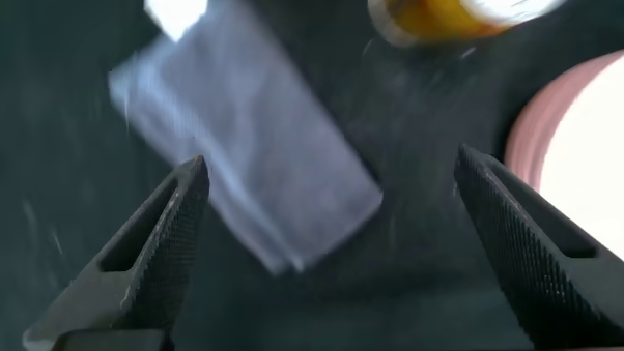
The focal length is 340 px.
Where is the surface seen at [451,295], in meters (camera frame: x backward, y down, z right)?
(-0.307, 0.110, 0.127)

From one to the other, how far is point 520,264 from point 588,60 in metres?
0.267

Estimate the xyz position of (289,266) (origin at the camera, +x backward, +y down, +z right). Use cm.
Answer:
(-25.8, 7.0, -1.7)

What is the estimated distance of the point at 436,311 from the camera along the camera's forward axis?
30.8cm

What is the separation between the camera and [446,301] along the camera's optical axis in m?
0.308

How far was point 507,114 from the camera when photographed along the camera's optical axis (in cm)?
26.5

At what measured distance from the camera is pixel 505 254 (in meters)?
0.090

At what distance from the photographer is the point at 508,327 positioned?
335 millimetres

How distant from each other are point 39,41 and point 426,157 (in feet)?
0.861

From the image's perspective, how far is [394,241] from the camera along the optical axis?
27.8 cm

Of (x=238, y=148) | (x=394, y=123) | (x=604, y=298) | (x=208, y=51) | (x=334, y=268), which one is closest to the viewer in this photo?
(x=604, y=298)

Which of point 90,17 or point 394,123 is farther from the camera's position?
point 394,123

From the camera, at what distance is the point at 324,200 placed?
0.757 ft

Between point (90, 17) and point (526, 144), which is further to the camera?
point (526, 144)

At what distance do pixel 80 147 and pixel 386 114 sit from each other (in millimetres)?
203

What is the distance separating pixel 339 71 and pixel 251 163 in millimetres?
87

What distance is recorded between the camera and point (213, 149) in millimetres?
200

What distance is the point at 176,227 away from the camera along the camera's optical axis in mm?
93

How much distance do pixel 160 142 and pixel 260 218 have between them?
0.265 ft

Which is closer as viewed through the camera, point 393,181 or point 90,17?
point 90,17

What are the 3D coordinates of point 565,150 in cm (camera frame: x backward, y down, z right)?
(-21.1, -1.6, 15.8)

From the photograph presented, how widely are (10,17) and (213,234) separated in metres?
0.170

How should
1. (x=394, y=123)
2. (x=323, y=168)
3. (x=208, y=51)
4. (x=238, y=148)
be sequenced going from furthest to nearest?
(x=394, y=123)
(x=323, y=168)
(x=238, y=148)
(x=208, y=51)
